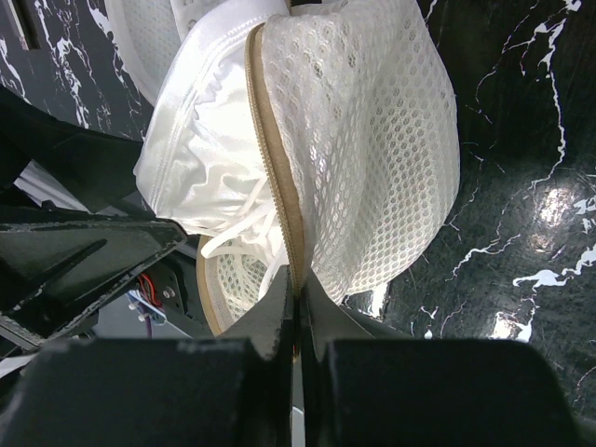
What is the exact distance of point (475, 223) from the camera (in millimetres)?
186

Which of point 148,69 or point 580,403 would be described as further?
point 148,69

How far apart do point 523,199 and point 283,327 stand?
0.462ft

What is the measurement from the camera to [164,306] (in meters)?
0.454

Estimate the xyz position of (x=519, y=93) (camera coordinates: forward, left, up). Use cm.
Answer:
(15.2, -9.1, 5.6)

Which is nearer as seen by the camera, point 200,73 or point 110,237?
point 200,73

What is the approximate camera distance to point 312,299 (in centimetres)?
10.5

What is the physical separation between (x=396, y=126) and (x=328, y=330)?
3.90 inches

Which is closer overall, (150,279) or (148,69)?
(148,69)

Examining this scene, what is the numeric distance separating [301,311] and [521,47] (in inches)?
5.41

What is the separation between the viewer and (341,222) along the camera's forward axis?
134 millimetres

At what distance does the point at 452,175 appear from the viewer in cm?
16.5

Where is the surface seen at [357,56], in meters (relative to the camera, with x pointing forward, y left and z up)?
(0.119, -0.018, 0.056)

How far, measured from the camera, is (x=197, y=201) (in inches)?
7.82

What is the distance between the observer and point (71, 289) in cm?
18.5

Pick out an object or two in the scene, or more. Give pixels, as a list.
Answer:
- laundry bag (372, 140)

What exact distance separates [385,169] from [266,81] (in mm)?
68

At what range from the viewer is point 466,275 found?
203mm
